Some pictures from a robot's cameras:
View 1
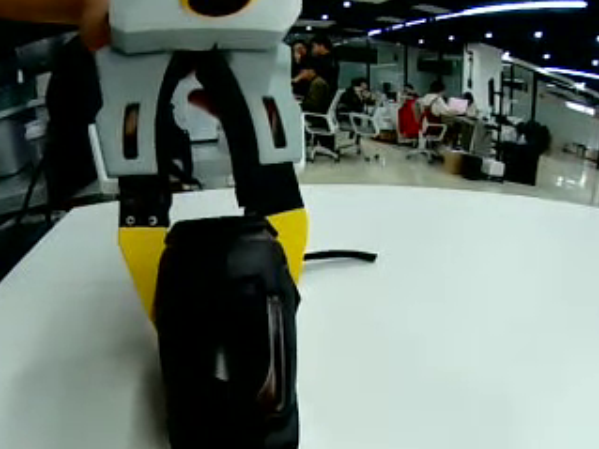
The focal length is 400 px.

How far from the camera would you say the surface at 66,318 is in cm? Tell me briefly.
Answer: I'd estimate 22.8 cm.
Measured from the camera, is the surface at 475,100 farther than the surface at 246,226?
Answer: Yep
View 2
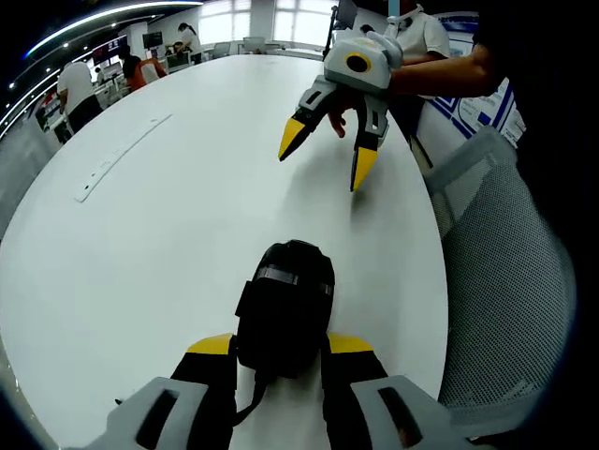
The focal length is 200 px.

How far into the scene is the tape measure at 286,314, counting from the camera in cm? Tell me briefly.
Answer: That's 8.5 cm.
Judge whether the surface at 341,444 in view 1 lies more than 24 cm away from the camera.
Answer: Nope
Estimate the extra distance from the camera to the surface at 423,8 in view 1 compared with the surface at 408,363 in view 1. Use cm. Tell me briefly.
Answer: About 488.3 cm further away.
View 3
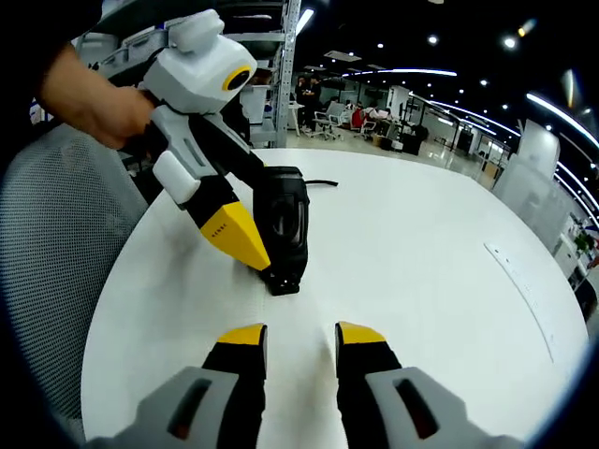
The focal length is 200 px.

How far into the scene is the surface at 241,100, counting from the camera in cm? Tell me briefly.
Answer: It's roughly 93.4 cm from the lens.
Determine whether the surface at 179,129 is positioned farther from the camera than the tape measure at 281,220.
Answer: Nope
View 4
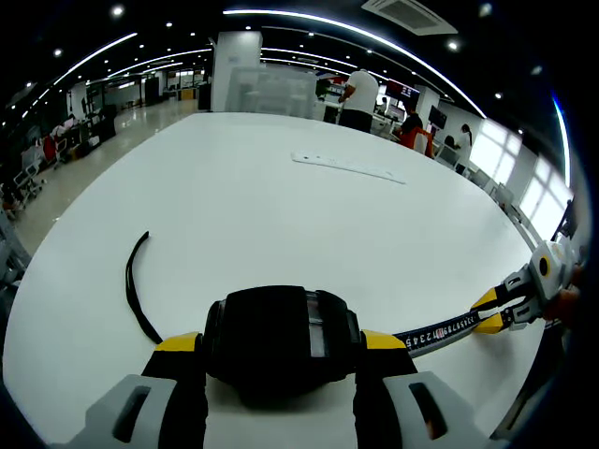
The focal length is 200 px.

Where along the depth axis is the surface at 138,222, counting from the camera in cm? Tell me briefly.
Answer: About 20.6 cm from the camera.
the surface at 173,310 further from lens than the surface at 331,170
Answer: Nope
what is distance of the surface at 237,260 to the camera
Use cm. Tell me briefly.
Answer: The camera is 19.2 cm from the surface at 237,260.
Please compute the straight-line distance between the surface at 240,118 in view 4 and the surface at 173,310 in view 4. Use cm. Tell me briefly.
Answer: ~75.1 cm
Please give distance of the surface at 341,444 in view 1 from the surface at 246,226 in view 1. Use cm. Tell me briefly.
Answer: ~9.7 cm
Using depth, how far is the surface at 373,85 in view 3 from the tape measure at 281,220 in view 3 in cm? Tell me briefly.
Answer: roughly 666.4 cm
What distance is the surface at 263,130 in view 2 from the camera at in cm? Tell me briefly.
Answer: Around 32.1 cm.
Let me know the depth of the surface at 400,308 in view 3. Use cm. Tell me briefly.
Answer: The depth is 16.0 cm.
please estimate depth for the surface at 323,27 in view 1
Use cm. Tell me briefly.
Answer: Roughly 560.9 cm.
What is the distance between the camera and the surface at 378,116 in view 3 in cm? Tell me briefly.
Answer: 405.3 cm or so.
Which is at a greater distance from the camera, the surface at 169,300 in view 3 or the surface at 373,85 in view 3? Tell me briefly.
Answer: The surface at 373,85 in view 3, I'd say.
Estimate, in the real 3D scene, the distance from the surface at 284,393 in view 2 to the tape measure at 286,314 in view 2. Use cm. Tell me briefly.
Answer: The distance is about 10.6 cm.
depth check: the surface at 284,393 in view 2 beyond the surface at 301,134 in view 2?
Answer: Nope
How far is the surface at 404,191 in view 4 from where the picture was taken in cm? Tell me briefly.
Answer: Its depth is about 38.7 cm.
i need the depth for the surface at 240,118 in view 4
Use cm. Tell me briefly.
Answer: 66.5 cm or so.
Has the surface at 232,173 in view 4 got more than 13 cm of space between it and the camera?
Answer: Yep
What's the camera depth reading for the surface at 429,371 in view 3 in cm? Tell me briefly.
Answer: 10.7 cm from the camera.
